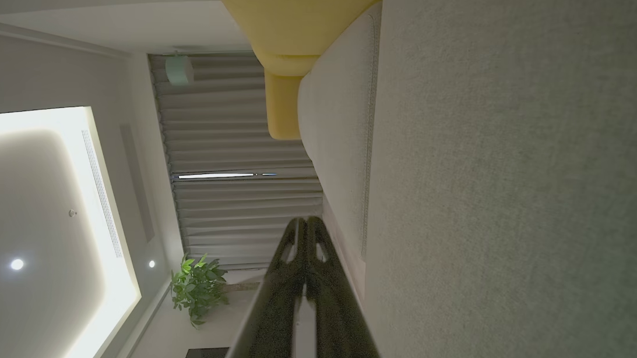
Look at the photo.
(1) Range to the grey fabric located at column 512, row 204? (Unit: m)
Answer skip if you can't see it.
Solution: 0.15 m.
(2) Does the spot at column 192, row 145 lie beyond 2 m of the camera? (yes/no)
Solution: Yes.
